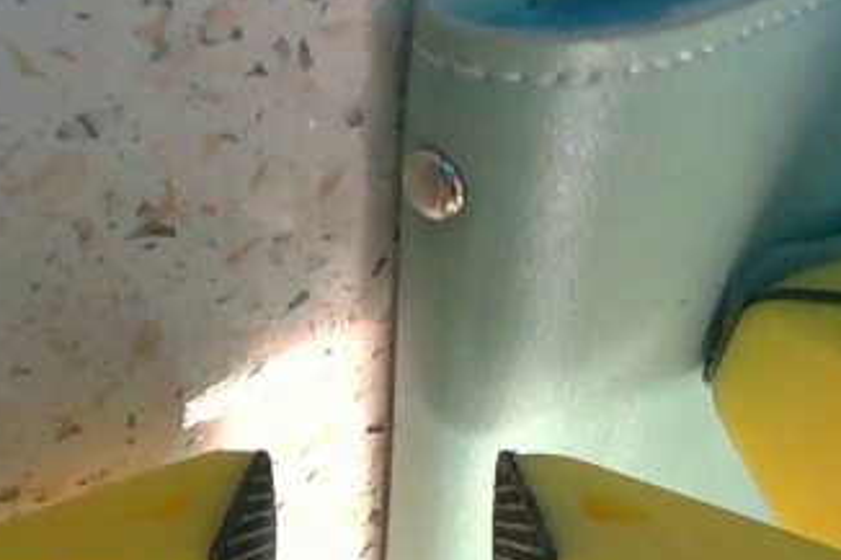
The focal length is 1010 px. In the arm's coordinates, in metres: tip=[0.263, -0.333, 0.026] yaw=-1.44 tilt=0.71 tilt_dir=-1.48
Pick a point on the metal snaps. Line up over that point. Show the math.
Metal snaps: at (432, 184)
Where the gripper would land: (291, 413)
Error right in the picture: about 0.012 m
Error up in the picture: about 0.027 m
Picture right, in the arm's axes = (cos(yaw), sin(yaw)) = (cos(-1.44), sin(-1.44)) = (0.130, -0.991)
Picture up, in the arm's axes = (-sin(yaw), cos(yaw)) = (0.991, 0.130)
Move = error right * picture right + error up * picture up = 0.012 * (0.130, -0.991) + 0.027 * (0.991, 0.130) = (0.028, -0.008) m
New position = tip + move = (0.263, -0.333) + (0.028, -0.008) = (0.291, -0.341) m
Distance to move = sqrt(0.028^2 + (-0.008)^2) = 0.029 m
Already lined up (within 0.02 m)? 0.029 >= 0.02, so no
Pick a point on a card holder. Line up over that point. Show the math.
Card holder: at (633, 184)
Where the gripper would land: (291, 413)
Error right in the picture: about 0.028 m
Error up in the picture: about 0.026 m
Picture right, in the arm's axes = (cos(yaw), sin(yaw)) = (cos(-1.44), sin(-1.44)) = (0.130, -0.991)
Picture up, in the arm's axes = (-sin(yaw), cos(yaw)) = (0.991, 0.130)
Move = error right * picture right + error up * picture up = 0.028 * (0.130, -0.991) + 0.026 * (0.991, 0.130) = (0.029, -0.024) m
New position = tip + move = (0.263, -0.333) + (0.029, -0.024) = (0.292, -0.357) m
Distance to move = sqrt(0.029^2 + (-0.024)^2) = 0.038 m
Already lined up (within 0.02 m)? 0.038 >= 0.02, so no
